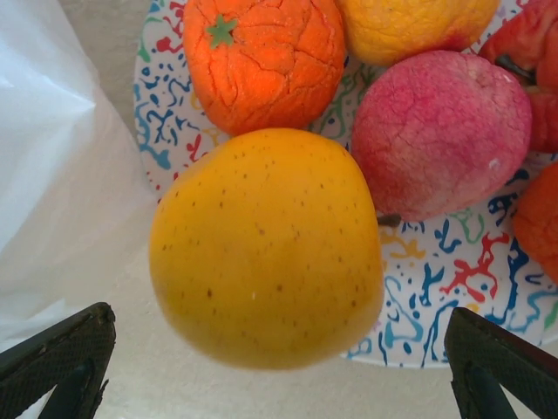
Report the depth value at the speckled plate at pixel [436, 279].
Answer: 0.152m.
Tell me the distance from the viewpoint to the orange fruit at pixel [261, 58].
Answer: 0.111m.
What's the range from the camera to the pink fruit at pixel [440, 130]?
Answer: 0.102m.
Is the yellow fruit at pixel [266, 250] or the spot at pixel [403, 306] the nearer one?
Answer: The yellow fruit at pixel [266, 250].
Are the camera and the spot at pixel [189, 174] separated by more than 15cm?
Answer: No.
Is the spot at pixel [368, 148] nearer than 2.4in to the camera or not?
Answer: No.
